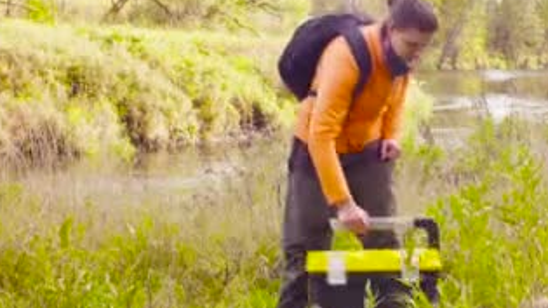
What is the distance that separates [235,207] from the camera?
22.6ft

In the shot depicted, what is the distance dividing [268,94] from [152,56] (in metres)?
3.30

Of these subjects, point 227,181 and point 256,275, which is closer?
point 256,275

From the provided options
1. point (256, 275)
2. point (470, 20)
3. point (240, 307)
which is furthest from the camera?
point (470, 20)

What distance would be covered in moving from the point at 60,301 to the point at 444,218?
6.74 feet

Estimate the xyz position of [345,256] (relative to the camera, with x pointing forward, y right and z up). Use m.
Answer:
(3.49, 0.29, -0.42)

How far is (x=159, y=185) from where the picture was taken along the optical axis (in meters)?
10.9

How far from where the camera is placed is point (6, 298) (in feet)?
15.4

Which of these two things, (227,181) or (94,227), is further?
(227,181)

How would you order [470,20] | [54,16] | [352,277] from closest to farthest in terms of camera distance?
[352,277], [54,16], [470,20]

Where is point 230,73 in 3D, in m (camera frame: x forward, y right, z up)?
(20.04, -0.99, 1.85)

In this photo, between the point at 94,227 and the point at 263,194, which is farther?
the point at 263,194

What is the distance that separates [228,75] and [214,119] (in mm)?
1856

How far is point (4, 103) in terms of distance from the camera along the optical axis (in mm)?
14670

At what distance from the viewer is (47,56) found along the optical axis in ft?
53.3

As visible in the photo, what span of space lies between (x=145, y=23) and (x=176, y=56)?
8.17m

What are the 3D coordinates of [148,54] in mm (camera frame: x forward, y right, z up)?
(18687, -2658, 2124)

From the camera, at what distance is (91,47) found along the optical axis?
57.2 feet

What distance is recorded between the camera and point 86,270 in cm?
489

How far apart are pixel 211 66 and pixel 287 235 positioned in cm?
1602

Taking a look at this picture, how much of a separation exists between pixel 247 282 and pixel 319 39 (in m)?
2.07

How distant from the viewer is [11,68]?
1547cm

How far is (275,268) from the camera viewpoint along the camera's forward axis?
537 centimetres
